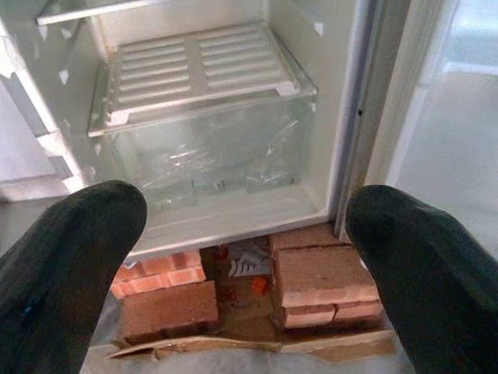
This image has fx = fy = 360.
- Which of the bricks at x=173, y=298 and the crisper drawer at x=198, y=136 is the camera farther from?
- The bricks
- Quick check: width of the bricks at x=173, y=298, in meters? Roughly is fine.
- 0.09 m
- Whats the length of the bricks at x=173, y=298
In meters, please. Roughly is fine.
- 0.21 m
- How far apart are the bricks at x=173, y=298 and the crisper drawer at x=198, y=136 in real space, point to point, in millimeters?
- 372 mm
